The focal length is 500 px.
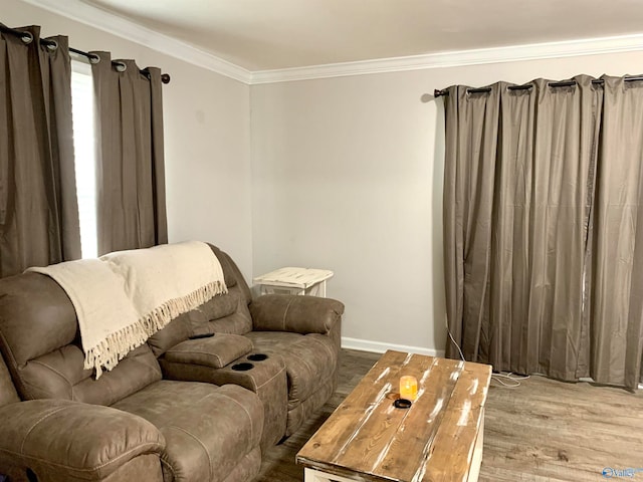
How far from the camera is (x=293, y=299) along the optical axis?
11.6 ft

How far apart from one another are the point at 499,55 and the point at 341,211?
1.74 metres

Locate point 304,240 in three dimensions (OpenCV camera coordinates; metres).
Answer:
(-0.15, 0.00, 4.54)

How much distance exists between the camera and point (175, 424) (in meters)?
2.05

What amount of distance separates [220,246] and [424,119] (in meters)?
1.99

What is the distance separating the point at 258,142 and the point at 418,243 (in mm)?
1735

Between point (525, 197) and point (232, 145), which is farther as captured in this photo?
point (232, 145)

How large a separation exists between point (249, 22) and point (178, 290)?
170 centimetres

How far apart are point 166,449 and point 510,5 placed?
111 inches

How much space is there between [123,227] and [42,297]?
0.91 m

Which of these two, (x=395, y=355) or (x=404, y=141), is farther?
(x=404, y=141)

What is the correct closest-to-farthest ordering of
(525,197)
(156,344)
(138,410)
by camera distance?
(138,410)
(156,344)
(525,197)

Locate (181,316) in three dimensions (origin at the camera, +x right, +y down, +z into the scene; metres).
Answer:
(-0.82, 0.44, 2.93)

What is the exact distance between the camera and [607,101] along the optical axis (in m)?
3.37

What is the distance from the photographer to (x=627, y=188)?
3.40 metres

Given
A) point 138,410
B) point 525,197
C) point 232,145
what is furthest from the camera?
point 232,145

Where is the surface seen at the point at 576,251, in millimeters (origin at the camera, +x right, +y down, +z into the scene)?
(1800, 75, 3531)

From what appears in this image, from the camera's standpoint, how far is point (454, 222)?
3.83 meters

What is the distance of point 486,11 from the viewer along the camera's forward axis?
2881mm

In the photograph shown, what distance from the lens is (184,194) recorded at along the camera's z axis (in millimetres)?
3771

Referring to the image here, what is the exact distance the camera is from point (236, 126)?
4.41m

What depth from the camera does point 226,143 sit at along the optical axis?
4.28 meters

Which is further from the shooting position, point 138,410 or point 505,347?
point 505,347
